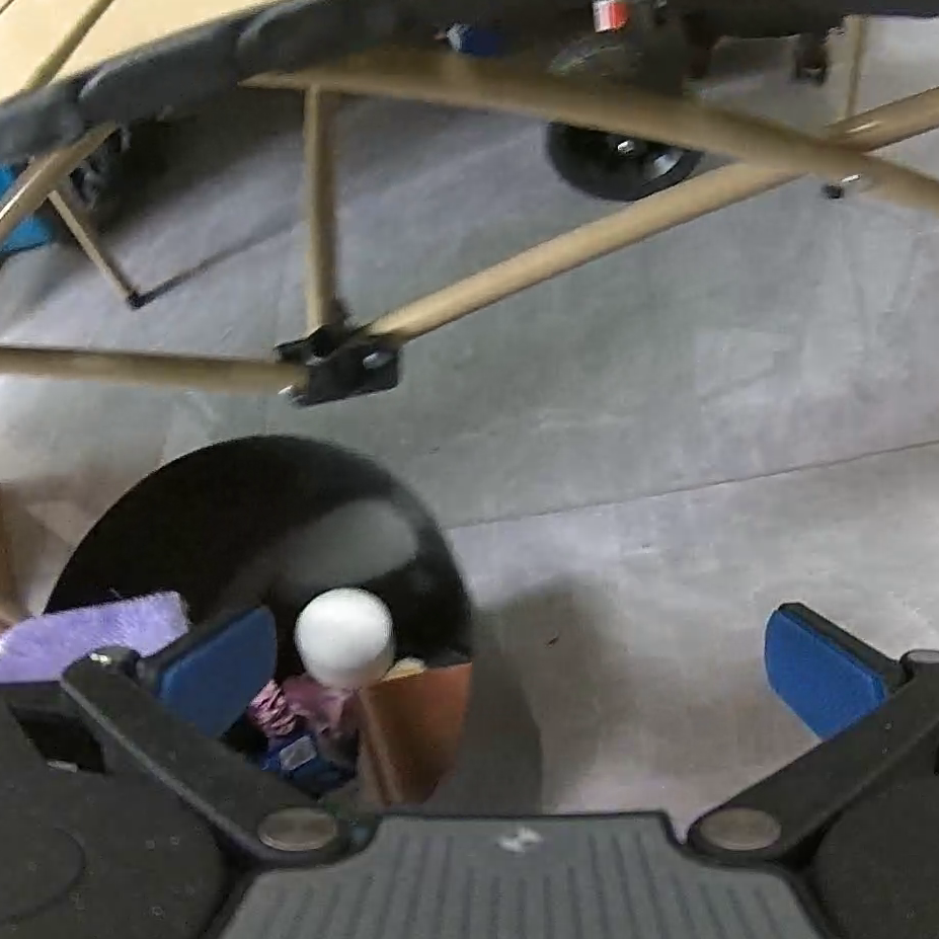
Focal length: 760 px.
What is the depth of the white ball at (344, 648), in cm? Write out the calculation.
Real size: about 6.5 cm
Endpoints: (341, 587), (346, 689)
Apparent size = sqrt((346 - 341)^2 + (689 - 587)^2) = 102 px
Distance = focal length * real size / apparent size = 760 * 6.5 / 102 = 48.4 cm
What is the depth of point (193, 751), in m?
0.065
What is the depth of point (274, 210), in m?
0.877
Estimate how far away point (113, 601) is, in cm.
33.6
